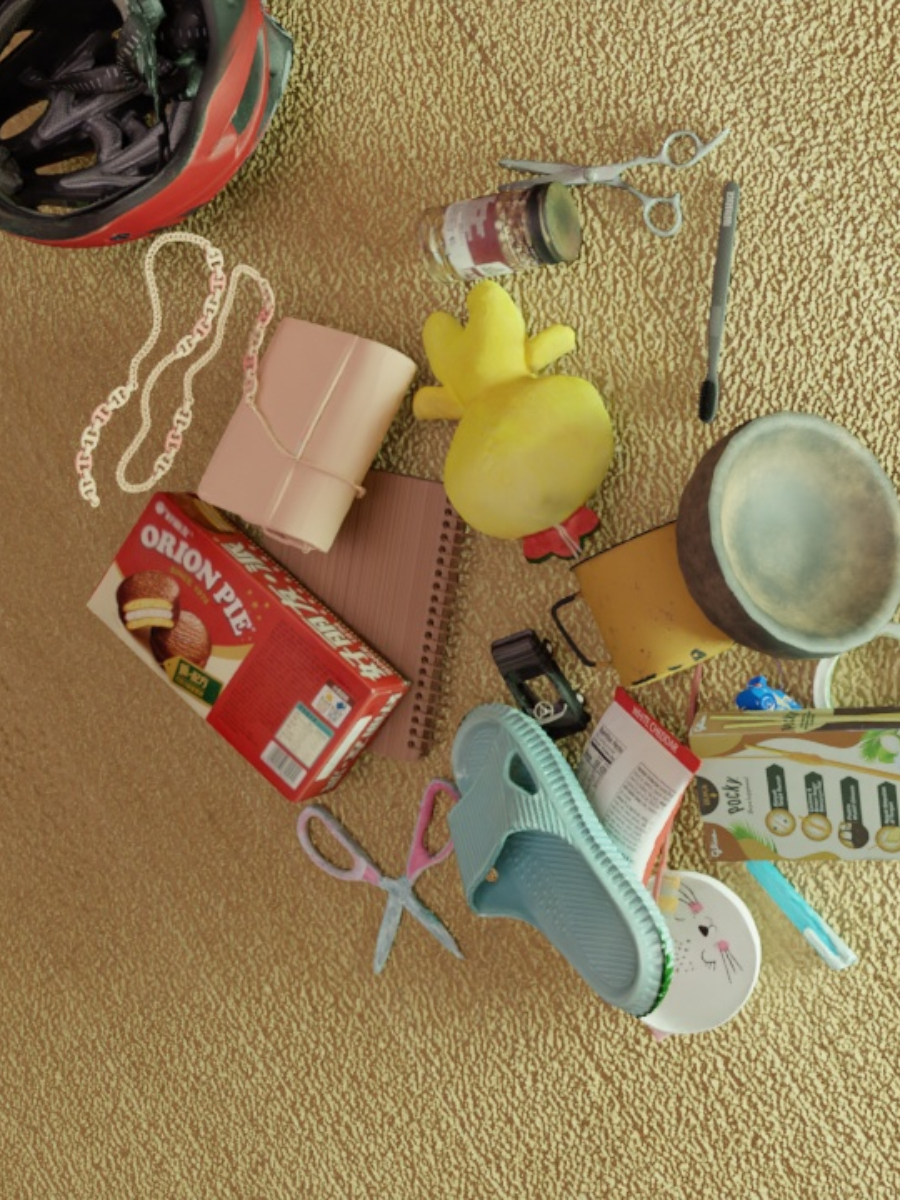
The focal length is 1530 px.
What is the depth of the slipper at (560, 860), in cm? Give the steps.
Edges: (462, 719), (645, 1015)
Real span across the view ≈ 23.9 cm
Apparent span = √((645 - 462)² + (1015 - 719)²) = 348 px
Depth = focal length · real span / apparent span = 1530 · 23.9 / 348 = 105.1 cm
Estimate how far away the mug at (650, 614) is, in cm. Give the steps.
Edges: (615, 544), (678, 673)
Real span across the view ≈ 9.8 cm
Apparent span = √((678 - 615)² + (673 - 544)²) = 144 px
Depth = focal length · real span / apparent span = 1530 · 9.8 / 144 = 104.1 cm
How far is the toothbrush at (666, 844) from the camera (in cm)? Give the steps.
Edges: (698, 666), (661, 911)
Real span across the view ≈ 17.3 cm
Apparent span = √((698 - 661)² + (911 - 666)²) = 248 px
Depth = focal length · real span / apparent span = 1530 · 17.3 / 248 = 106.7 cm
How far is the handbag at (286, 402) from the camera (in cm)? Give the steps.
Edges: (95, 406), (361, 498)
Real span across the view ≈ 19.5 cm
Apparent span = √((361 - 95)² + (498 - 406)²) = 281 px
Depth = focal length · real span / apparent span = 1530 · 19.5 / 281 = 106.2 cm
